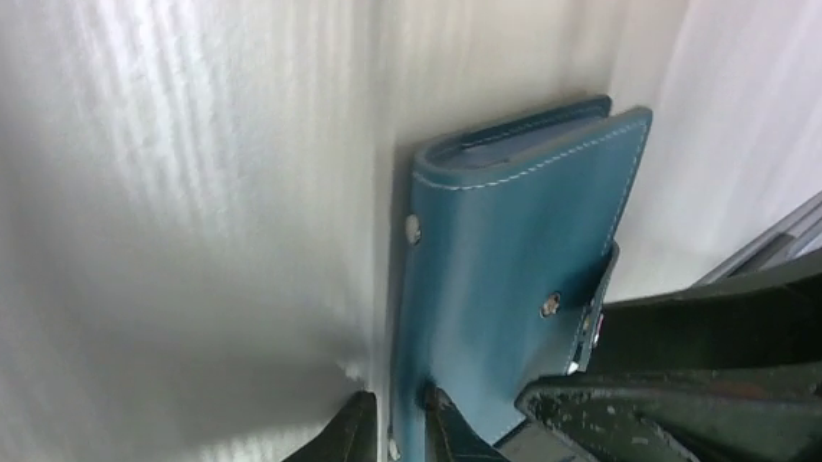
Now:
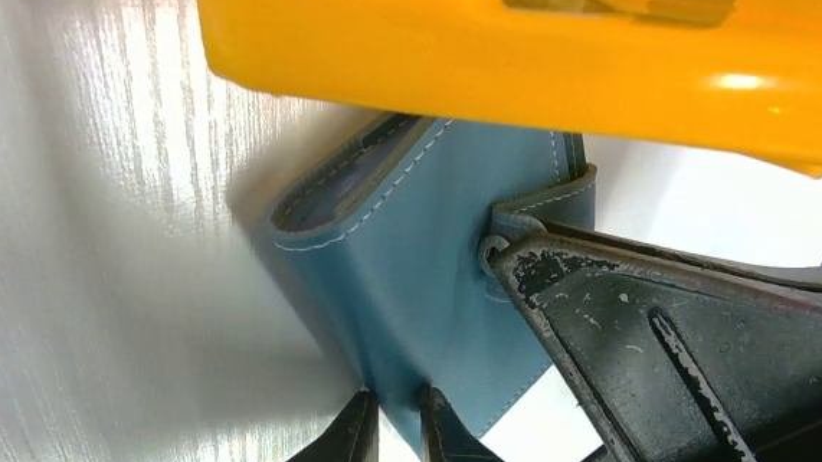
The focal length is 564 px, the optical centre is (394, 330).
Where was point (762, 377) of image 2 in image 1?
out of view
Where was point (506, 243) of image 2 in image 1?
moved
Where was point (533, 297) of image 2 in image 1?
moved
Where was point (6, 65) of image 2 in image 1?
out of view
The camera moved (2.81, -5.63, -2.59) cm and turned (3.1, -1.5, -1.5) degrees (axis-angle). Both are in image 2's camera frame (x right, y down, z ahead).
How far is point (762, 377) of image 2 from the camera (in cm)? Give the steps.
Match in image 1: out of view, so can't triangulate
Depth ≈ 12.6 cm
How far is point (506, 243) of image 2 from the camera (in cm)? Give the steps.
Match in image 1: it moved, so can't triangulate
Depth ≈ 13.1 cm
